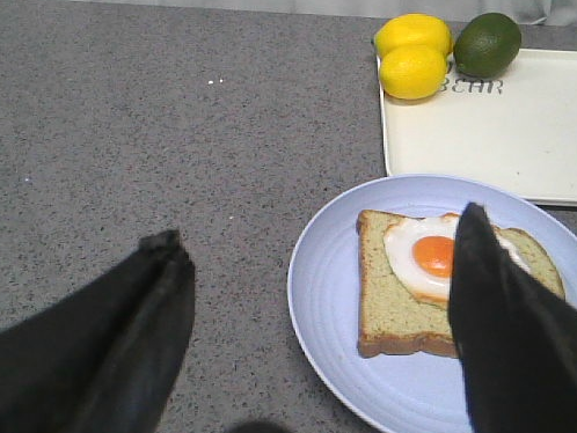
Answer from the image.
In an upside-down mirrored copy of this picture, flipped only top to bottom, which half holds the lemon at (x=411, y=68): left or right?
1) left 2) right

2

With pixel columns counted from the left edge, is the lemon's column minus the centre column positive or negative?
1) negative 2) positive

2

